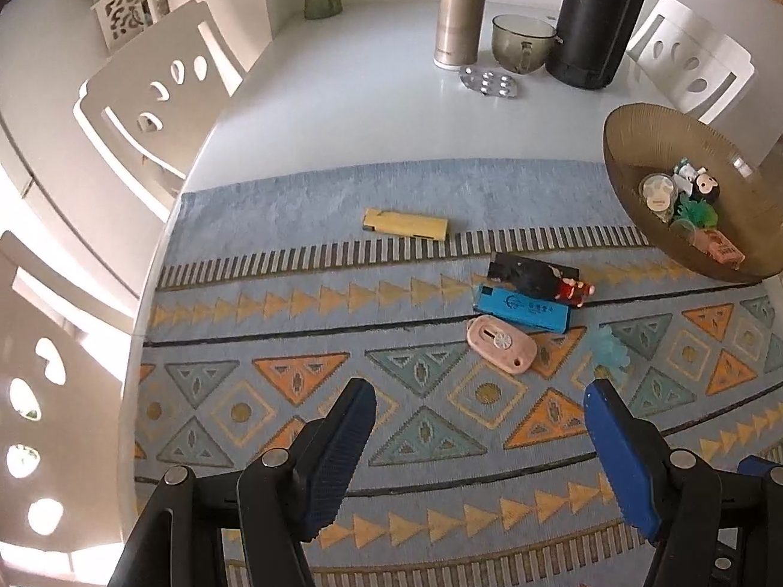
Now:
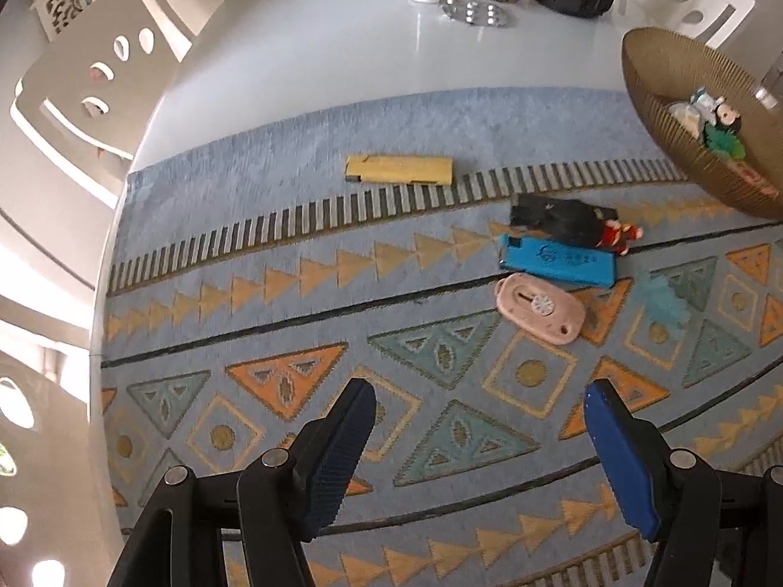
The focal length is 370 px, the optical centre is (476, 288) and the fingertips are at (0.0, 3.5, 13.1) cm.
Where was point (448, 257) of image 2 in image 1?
[435, 298]
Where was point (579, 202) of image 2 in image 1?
[542, 262]
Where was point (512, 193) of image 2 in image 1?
[493, 251]
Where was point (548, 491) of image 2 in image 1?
[491, 489]
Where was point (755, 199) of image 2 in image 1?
[706, 263]
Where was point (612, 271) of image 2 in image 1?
[566, 320]
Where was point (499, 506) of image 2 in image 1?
[449, 494]
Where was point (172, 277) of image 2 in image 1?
[216, 285]
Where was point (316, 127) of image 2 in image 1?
[344, 180]
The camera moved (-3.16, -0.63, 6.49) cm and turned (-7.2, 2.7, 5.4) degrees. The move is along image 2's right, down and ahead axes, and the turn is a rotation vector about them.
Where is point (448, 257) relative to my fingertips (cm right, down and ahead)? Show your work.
Same point in image 1: (435, 298)
Lens distortion: small
Corrected for the turn = (435, 298) rotated by (7.2, -2.7, -5.4) degrees = (416, 256)
Parallax in x = 416 - 448 = -32 px
Pixels from centre = 416 - 476 = -60 px
Depth = (focal length * move right - pixels from centre * move ahead) / parallax = (370 * (-3.16) - (-60) * 6.49) / (-32) = (-1169.2 - (-389.4)) / (-32) = -779.8 / (-32) = 24.4 cm
Right of the camera = (x - centre x) * depth / focal length = (448 - 476) * 24.4 / 370 = -1.8 cm
Down from the camera = (y - centre y) * depth / focal length = (257 - 288) * 24.4 / 370 = -2.0 cm
From the fingertips = (right, down, depth) - fingertips = (-1.8, -2.0, 24.4) - (0.0, 3.5, 13.1) = (-1.8, -5.5, 11.3) cm
Between the fingers? no
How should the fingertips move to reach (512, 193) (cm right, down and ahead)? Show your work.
Same point in image 1: (493, 251)
Lens distortion: small
Corrected for the turn = (493, 251) rotated by (7.2, -2.7, -5.4) degrees = (470, 203)
Parallax in x = 470 - 512 = -42 px
Pixels from centre = 470 - 476 = -6 px
Depth = (focal length * move right - pixels from centre * move ahead) / parallax = (370 * (-3.16) - (-6) * 6.49) / (-42) = (-1169.2 - (-38.94)) / (-42) = -1130.26 / (-42) = 26.9 cm
Right of the camera ≈ 2.7 cm
Down from the camera ≈ -7.1 cm
From the fingertips = (right, down, depth) - fingertips = (2.7, -7.1, 26.9) - (0.0, 3.5, 13.1) = (2.7, -10.6, 13.8) cm
Between the fingers? no
